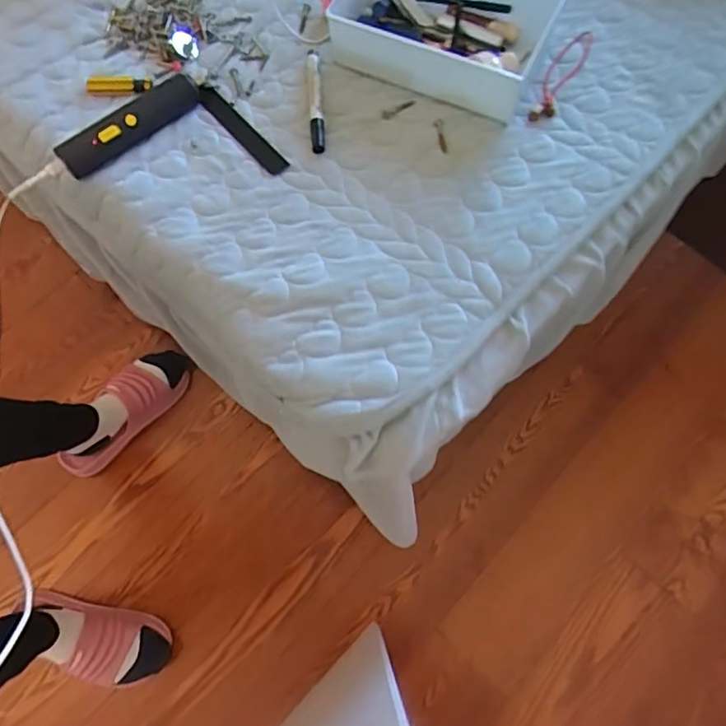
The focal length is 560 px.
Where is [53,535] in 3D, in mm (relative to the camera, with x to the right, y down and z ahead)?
(-485, 270, 879)

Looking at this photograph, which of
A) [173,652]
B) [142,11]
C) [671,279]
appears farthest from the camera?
[671,279]

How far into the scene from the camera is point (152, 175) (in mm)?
578

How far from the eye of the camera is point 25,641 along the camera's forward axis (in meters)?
0.766

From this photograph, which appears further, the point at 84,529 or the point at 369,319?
the point at 84,529

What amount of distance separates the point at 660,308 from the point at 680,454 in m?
0.262

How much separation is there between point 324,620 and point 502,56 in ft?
2.651

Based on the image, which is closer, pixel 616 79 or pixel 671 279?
pixel 616 79

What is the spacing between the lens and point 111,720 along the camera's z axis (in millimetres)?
809

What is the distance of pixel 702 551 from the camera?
3.020 feet

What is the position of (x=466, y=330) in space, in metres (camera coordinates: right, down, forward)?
(0.095, -0.030, 0.515)

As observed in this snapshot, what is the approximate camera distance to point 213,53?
25.64 inches

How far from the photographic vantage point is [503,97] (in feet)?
1.919

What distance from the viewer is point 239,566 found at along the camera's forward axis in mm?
894

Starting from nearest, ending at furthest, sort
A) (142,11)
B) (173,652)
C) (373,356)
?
(373,356), (142,11), (173,652)

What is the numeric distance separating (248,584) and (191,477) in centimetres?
19.4

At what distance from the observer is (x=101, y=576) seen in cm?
87.3

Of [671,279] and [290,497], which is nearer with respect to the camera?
[290,497]

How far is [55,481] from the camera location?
0.903 m

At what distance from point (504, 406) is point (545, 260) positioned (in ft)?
1.501

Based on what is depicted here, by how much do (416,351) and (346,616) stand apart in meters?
0.553

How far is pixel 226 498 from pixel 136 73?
2.029 ft

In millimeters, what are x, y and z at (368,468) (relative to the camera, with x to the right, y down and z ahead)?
(5, 95, 504)
